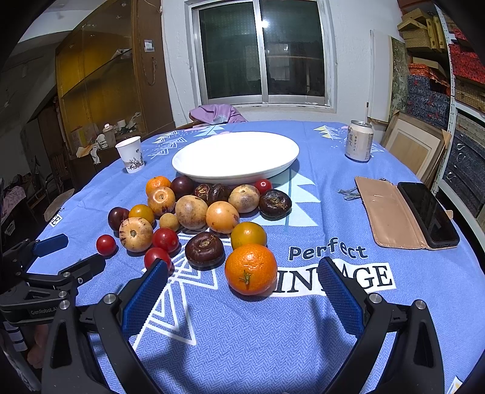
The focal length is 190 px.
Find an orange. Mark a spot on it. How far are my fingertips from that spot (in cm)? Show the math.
Where the fingertips would meet: pixel (245, 258), depth ≈ 12.9 cm
Orange: pixel (251, 267), depth ≈ 14.2 cm
Forward = object depth - fingertip depth = 14.2 - 12.9 = 1.3 cm
Right of the fingertips ≈ 0.5 cm
Down from the fingertips ≈ 1.1 cm
Total distance = √(forward² + right² + down²) = √(1.3² + 0.5² + 1.1²) = 1.8 cm
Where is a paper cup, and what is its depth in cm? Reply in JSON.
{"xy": [128, 148], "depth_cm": 38.5}
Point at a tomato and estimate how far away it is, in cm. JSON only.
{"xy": [165, 238], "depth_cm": 19.5}
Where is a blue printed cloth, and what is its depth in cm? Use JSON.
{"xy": [204, 338], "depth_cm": 12.2}
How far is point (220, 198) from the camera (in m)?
0.243
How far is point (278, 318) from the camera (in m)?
0.134
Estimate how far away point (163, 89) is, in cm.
122.3
